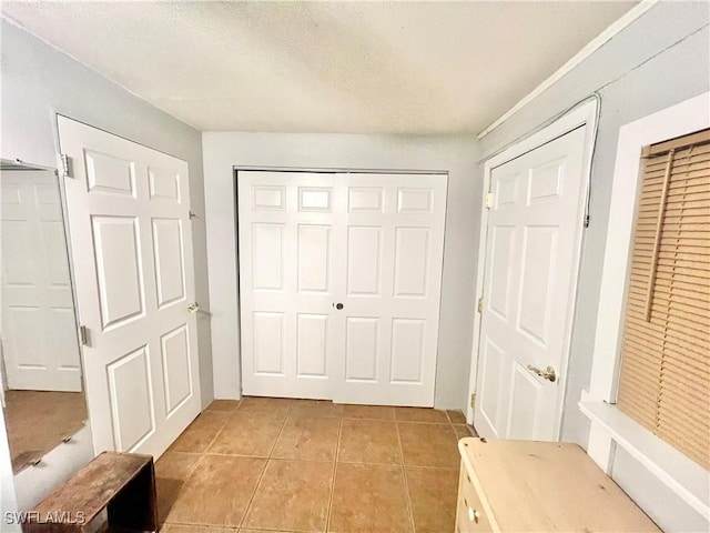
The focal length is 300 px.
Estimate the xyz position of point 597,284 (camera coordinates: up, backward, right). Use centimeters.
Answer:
(-7, -111, 89)

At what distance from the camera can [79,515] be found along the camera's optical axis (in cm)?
111

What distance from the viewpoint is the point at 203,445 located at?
6.77 feet

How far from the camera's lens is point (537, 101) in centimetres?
152

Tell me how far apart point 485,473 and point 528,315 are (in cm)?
85

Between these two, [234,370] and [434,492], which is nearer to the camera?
[434,492]

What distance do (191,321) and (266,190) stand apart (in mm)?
1153

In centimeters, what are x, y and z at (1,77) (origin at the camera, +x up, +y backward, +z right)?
(67, -107, -126)

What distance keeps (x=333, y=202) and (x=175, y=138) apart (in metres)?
1.16

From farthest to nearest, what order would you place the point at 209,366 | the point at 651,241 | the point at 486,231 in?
the point at 209,366
the point at 486,231
the point at 651,241

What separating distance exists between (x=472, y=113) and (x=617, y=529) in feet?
6.34

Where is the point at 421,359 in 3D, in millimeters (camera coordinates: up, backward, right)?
(-777, -2527, 554)

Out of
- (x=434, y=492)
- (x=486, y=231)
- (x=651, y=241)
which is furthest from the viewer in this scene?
(x=486, y=231)

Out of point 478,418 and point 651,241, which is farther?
point 478,418

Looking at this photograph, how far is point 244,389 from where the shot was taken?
266cm

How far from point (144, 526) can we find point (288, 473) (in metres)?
0.72

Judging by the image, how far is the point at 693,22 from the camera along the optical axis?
2.59 feet

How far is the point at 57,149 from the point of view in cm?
127

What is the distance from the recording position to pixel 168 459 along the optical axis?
76.1 inches

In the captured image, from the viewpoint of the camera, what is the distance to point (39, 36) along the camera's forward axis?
1174 millimetres

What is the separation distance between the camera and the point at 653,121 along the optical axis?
866 mm

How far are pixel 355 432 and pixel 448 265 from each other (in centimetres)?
145
